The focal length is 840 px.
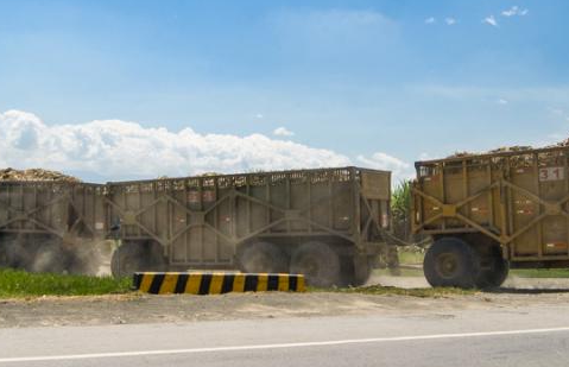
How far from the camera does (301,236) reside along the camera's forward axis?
69.0 ft

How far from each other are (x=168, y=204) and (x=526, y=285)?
392 inches

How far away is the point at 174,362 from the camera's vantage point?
26.9 ft

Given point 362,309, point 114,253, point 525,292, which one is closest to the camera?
point 362,309

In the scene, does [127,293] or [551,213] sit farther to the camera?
[551,213]

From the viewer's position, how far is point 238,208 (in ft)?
72.4

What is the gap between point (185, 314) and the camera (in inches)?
504

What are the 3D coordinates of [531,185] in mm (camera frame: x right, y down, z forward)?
(5724, 58, 19542)

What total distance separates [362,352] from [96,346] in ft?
9.63

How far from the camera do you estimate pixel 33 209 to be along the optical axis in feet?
89.6

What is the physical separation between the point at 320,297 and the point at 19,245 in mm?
15992

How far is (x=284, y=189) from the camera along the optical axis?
69.8 ft

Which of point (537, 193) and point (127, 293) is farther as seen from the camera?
point (537, 193)

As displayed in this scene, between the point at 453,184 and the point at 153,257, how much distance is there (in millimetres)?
9006

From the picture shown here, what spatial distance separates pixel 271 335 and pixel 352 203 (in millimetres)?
9963

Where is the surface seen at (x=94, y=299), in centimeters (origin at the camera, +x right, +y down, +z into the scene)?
(-314, 193, 1381)

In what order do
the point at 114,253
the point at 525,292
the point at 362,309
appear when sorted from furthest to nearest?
1. the point at 114,253
2. the point at 525,292
3. the point at 362,309

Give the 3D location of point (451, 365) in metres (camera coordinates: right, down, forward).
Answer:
(1.64, 1.79, 8.24)

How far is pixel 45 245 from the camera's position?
27.0 meters

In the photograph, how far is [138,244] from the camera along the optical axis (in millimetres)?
24490

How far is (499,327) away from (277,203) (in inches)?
412

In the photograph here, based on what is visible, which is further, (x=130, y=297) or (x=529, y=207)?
(x=529, y=207)

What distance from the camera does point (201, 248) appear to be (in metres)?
22.8
